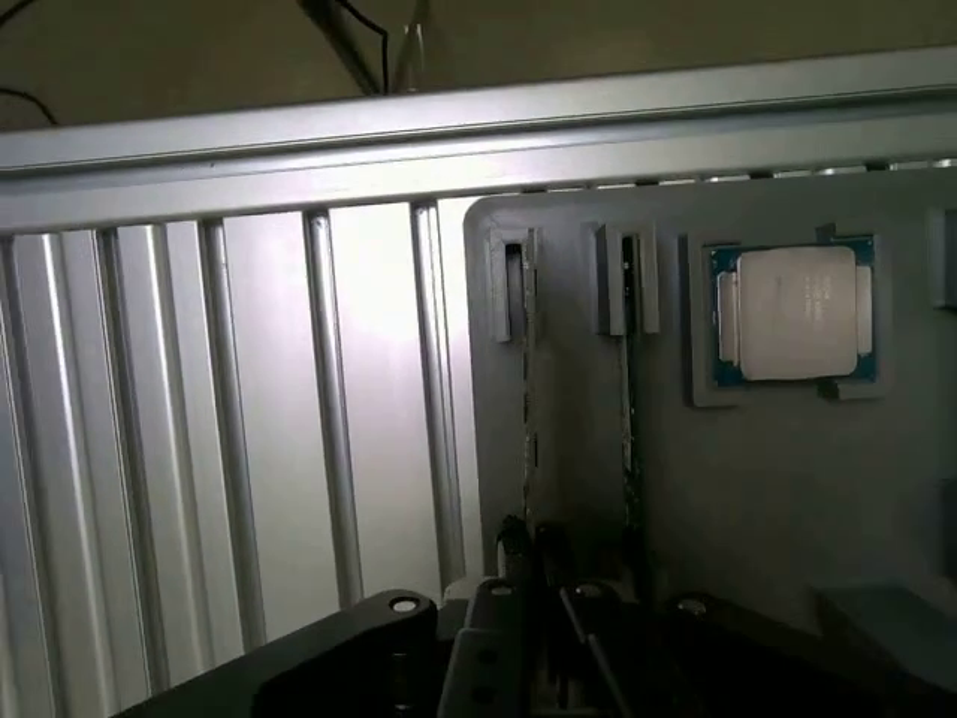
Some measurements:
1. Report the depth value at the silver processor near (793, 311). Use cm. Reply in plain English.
In camera coordinates, the silver processor near (793, 311) has a depth of 18.4 cm.
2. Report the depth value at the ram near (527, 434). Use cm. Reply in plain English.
In camera coordinates, the ram near (527, 434) has a depth of 19.1 cm.
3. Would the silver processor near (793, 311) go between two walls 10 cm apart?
Yes.
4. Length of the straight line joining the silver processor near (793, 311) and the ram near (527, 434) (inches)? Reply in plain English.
The 3D distance between the silver processor near (793, 311) and the ram near (527, 434) comes to 3.6 in.
